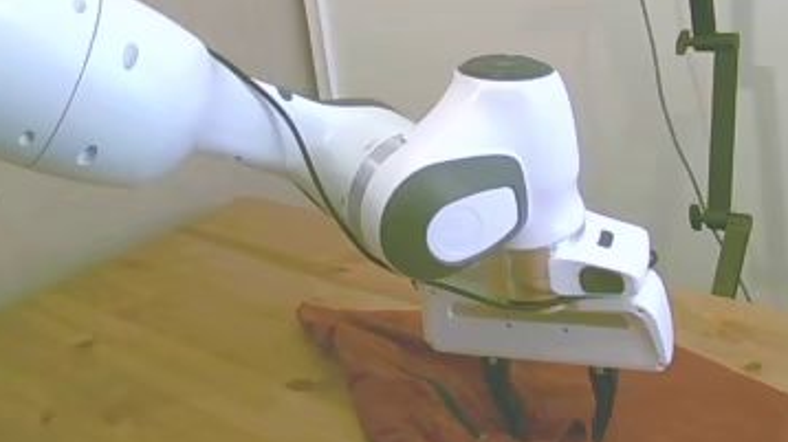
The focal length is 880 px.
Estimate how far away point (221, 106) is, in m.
0.588
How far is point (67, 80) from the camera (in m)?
0.439
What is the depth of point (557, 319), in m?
0.681
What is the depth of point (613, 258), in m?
0.636
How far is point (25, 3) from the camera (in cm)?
43.2
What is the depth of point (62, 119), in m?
0.454
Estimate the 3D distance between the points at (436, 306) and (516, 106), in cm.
21.1
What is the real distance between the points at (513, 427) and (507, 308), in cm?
12.7
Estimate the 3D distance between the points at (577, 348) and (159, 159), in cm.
37.6
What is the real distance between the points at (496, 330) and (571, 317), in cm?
6.3
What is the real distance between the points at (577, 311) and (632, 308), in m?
0.045
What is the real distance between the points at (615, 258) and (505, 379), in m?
0.164
